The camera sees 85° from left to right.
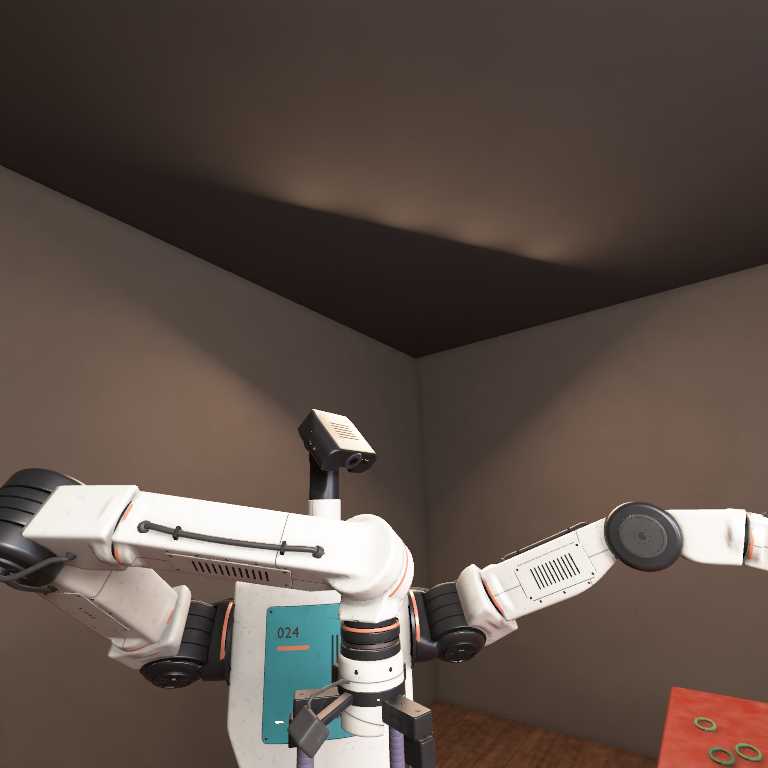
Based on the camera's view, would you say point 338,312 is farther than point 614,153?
Yes

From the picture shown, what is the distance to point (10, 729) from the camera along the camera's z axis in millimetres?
1256

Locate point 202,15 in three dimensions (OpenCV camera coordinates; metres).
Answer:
(-0.466, -0.946, 1.076)

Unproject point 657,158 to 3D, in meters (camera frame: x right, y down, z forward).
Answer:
(1.035, -0.853, 1.586)

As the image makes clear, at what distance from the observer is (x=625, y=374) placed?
2.66m

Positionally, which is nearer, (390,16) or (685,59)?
(390,16)

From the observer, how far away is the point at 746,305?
7.754 ft

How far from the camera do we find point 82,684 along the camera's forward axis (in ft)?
4.63

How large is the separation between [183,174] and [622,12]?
1.48 metres

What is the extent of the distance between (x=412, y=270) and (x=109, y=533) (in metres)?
2.06

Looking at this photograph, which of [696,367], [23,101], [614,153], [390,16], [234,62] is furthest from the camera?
[696,367]

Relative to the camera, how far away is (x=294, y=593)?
2.335ft

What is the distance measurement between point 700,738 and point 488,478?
2034 mm

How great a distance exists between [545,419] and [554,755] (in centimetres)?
188.0

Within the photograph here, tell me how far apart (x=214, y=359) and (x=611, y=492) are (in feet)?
7.93

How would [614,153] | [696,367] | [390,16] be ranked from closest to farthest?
1. [390,16]
2. [614,153]
3. [696,367]

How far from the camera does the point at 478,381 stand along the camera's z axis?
3.26 metres

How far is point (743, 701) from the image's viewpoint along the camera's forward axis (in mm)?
1202

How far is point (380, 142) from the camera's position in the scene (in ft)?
4.83

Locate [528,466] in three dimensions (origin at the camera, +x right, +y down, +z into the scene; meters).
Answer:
(1.000, 0.571, 2.901)

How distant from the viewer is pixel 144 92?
1.27 m

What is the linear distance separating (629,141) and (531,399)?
1.78 metres

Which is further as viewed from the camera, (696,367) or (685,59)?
(696,367)
